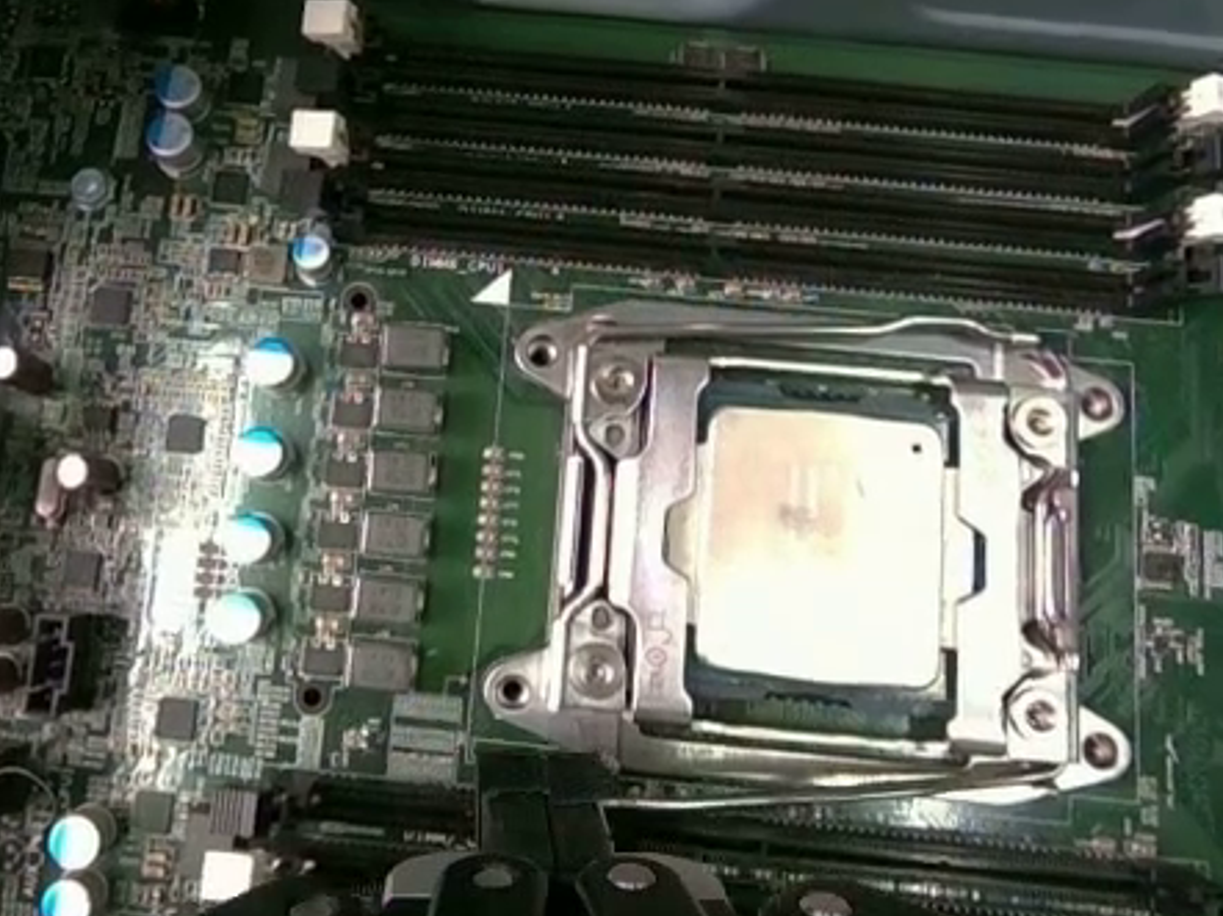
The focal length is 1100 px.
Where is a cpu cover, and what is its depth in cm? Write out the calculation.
Position in the image: (687, 488)
Endpoints: (556, 536), (1078, 569)
Span in pixels = sqrt((1078 - 556)^2 + (569 - 536)^2) = 523 px
Real span: about 8.4 cm
Distance from the camera = focal length * real span / span in pixels = 1100 * 8.4 / 523 = 17.7 cm
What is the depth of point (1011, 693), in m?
0.170
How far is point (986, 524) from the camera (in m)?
0.174
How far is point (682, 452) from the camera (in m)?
0.177
